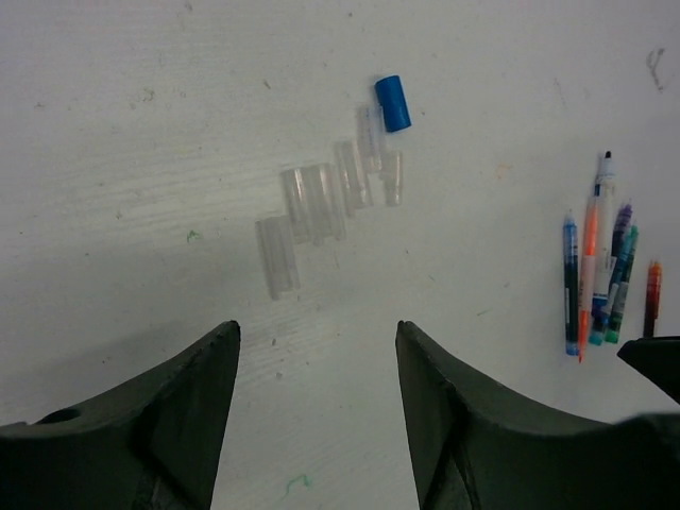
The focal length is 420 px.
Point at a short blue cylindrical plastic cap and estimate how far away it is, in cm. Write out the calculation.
Location: (388, 87)
Endpoints: (385, 77), (400, 130)
Span in pixels = √((400 - 385)² + (130 - 77)²) = 55 px
Physical span ≈ 3.1 cm
Depth = focal length · physical span / span in pixels = 420 · 3.1 / 55 = 23.7 cm
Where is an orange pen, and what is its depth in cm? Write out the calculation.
Location: (589, 262)
Endpoints: (579, 361), (594, 201)
Span in pixels = √((594 - 579)² + (361 - 201)²) = 161 px
Physical span ≈ 14.2 cm
Depth = focal length · physical span / span in pixels = 420 · 14.2 / 161 = 37.0 cm
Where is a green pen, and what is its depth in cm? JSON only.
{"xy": [619, 303], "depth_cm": 38.3}
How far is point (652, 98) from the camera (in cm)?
42.0
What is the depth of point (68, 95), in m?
0.17
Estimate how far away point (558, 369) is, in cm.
34.7
